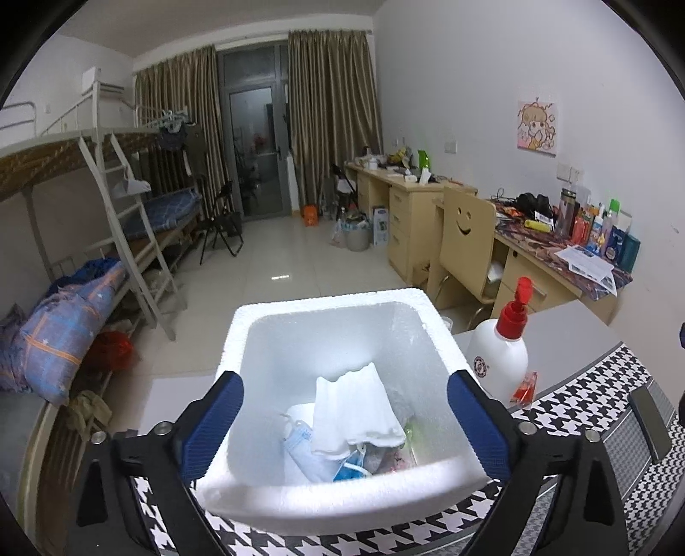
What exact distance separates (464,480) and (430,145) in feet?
8.329

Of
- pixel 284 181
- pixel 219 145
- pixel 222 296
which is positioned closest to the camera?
pixel 222 296

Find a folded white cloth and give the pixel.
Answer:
(353, 411)

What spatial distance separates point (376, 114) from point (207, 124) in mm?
2181

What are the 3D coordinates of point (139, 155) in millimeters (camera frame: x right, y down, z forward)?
(-2735, -1917, 2320)

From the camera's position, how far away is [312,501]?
97 mm

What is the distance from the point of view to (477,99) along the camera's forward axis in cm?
125.0

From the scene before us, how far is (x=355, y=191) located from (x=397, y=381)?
279.3 cm

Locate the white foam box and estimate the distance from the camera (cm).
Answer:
[257,325], 21.3 cm

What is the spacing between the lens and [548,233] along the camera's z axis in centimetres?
84.8

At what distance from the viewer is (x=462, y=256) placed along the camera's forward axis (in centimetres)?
109.0

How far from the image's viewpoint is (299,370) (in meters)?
0.258

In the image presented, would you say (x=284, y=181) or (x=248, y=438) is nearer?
(x=248, y=438)

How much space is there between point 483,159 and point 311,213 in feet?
6.875

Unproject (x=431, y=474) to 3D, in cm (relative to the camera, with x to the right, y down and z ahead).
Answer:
(4.3, 8.7, 10.5)

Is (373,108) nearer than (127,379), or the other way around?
(127,379)

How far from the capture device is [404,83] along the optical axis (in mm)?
2065

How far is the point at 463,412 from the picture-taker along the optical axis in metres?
0.092

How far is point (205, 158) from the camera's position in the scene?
261.1 centimetres
